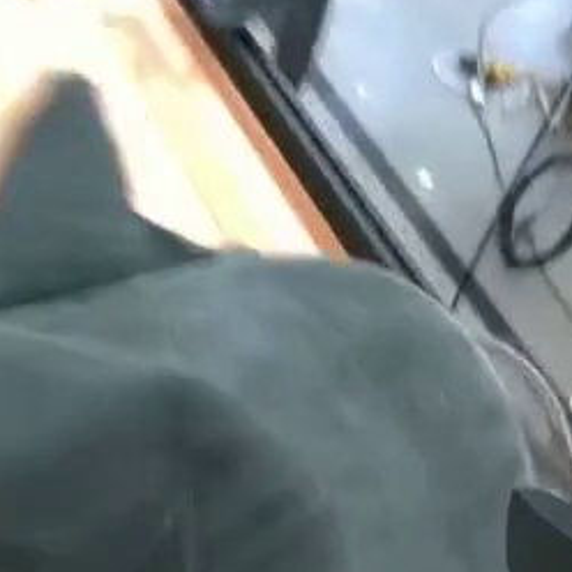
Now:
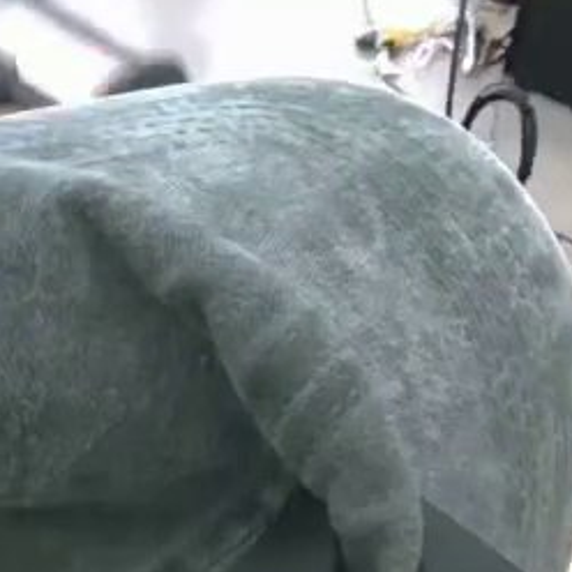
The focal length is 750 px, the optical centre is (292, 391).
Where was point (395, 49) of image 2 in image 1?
[492, 83]
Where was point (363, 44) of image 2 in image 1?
[465, 64]
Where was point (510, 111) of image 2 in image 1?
out of view
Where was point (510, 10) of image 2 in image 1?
out of view
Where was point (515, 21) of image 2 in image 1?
out of view
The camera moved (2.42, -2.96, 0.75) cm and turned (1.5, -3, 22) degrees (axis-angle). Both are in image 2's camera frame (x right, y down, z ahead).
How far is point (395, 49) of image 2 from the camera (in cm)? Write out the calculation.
Same point in image 1: (492, 83)
Lens distortion: small
Corrected for the turn = (492, 83) rotated by (-1.5, 3, -22) degrees = (404, 42)
Disparity in x = 404 − 395 = 9 px, too small to triangulate
Depth by eye ≈ 228.2 cm
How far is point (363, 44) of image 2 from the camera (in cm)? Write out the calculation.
Same point in image 1: (465, 64)
Lens distortion: small
Corrected for the turn = (465, 64) rotated by (-1.5, 3, -22) degrees = (372, 36)
Disparity in x = 372 − 363 = 9 px, too small to triangulate
Depth by eye ≈ 228.1 cm
